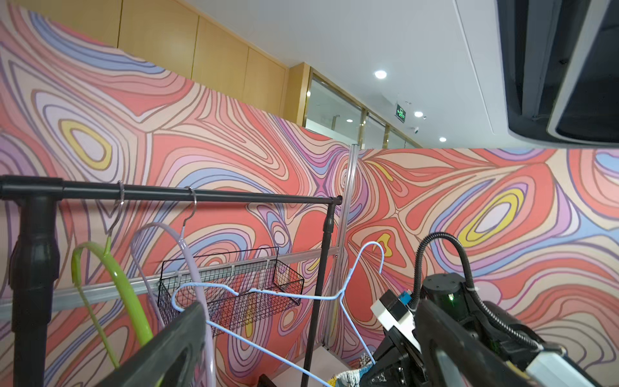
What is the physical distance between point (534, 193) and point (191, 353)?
0.917 m

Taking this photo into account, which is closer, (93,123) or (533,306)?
(93,123)

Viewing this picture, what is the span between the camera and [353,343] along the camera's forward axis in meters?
0.986

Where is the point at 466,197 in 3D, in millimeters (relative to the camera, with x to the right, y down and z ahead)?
(545, 23, 758)

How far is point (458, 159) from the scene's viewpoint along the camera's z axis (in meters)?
0.783

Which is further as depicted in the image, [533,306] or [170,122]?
[533,306]

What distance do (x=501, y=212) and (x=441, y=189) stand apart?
18.5cm

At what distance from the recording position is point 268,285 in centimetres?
83.7

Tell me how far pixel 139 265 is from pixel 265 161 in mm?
440

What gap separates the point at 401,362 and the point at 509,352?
0.159 m

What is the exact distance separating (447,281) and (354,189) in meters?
0.703

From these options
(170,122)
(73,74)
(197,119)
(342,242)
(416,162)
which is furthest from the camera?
(342,242)

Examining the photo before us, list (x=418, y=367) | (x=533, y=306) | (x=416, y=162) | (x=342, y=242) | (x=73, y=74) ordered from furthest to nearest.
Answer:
(x=342, y=242), (x=416, y=162), (x=533, y=306), (x=73, y=74), (x=418, y=367)

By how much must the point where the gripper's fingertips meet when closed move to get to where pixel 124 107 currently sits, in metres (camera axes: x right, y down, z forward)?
(-0.407, -0.220, 0.376)

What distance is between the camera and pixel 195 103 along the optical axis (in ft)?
1.879

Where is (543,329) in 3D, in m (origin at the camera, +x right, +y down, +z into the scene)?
(0.659, 0.369, 0.612)

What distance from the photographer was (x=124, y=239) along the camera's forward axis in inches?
19.87

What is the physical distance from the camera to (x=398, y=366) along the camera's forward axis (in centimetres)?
33.7

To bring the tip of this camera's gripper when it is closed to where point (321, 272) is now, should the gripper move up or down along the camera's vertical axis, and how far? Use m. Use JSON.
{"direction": "down", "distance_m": 0.185}

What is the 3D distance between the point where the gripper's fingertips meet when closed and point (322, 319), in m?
1.149

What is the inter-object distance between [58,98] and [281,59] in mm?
2391

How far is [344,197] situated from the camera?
3.523 feet

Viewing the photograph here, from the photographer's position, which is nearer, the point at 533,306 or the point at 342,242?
the point at 533,306

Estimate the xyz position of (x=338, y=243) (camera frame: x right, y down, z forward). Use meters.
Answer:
(0.137, 0.248, 1.082)

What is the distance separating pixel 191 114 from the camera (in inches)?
22.45

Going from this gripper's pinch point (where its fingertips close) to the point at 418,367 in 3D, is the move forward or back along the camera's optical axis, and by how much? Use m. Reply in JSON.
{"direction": "forward", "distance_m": 0.228}

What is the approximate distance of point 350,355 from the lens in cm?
99.2
